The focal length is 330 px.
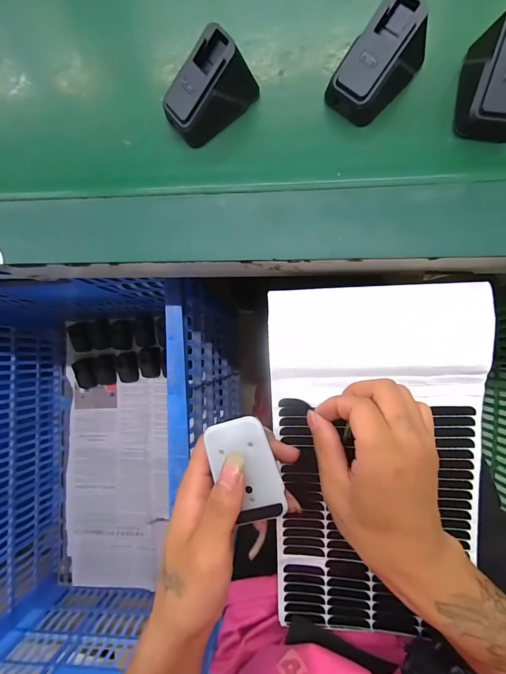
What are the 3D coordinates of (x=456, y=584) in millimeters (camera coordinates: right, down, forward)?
(131, 160, 211)

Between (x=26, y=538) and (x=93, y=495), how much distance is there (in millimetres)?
138

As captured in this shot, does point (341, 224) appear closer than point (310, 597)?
Yes

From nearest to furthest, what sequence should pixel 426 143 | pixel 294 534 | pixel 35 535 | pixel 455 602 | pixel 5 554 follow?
pixel 455 602 < pixel 426 143 < pixel 294 534 < pixel 5 554 < pixel 35 535

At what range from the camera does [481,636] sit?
19.9cm

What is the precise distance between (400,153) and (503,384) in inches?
25.13

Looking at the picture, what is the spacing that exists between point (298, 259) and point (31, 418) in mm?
722

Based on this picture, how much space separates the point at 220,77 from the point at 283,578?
414mm

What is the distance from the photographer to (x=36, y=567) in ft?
2.289

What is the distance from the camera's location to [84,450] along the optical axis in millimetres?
750

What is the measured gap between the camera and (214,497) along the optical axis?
21.2 cm

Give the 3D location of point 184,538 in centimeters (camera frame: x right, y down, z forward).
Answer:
(-4.4, 12.8, 20.8)

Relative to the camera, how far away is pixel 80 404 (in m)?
0.767

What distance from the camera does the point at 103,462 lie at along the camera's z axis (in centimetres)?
76.4

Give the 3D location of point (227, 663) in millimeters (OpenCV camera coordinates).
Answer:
(-25, 318, 318)

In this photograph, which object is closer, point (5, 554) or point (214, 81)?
point (214, 81)

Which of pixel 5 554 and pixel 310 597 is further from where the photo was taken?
pixel 5 554

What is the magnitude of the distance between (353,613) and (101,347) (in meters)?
0.657

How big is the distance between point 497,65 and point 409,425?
23.6cm

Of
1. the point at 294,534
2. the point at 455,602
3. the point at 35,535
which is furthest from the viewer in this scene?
the point at 35,535

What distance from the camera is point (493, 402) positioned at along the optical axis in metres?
0.698

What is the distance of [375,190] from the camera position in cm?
23.2

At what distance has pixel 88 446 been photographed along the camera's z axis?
0.751 meters
